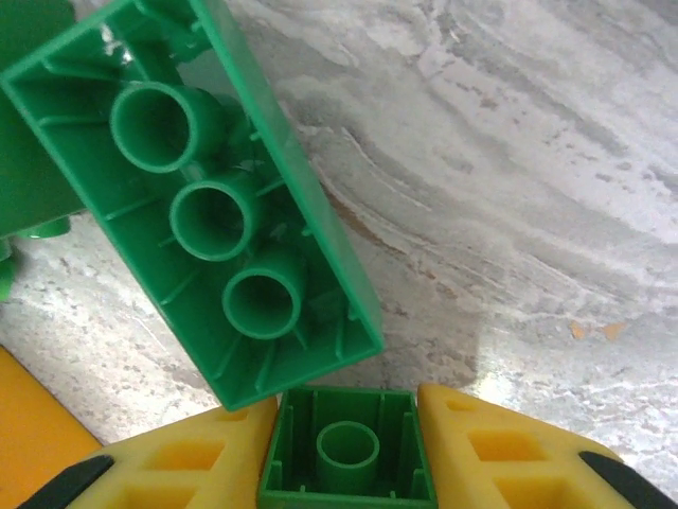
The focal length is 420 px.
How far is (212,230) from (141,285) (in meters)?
0.015

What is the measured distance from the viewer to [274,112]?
0.068m

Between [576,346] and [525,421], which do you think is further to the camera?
[576,346]

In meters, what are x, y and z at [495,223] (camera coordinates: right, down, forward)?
(0.032, -0.007, 0.086)

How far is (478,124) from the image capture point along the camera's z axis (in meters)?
0.080

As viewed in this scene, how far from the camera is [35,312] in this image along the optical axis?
97 millimetres

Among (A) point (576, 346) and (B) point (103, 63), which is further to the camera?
(A) point (576, 346)

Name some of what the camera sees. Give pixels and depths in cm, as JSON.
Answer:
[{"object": "long green brick", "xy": [212, 203], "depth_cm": 7.5}, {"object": "small green brick", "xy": [345, 452], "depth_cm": 8.8}]

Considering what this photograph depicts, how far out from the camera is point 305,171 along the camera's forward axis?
2.82 inches

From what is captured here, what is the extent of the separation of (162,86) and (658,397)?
0.403 feet

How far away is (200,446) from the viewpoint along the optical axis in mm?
71

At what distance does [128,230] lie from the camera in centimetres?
6.7

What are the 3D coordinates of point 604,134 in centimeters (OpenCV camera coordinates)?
(5.1, -2.3, 7.9)

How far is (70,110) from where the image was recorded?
65 millimetres

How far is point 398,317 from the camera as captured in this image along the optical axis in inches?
3.68

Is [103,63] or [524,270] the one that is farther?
[524,270]

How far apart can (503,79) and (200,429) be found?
84 millimetres

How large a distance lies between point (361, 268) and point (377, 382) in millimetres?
31
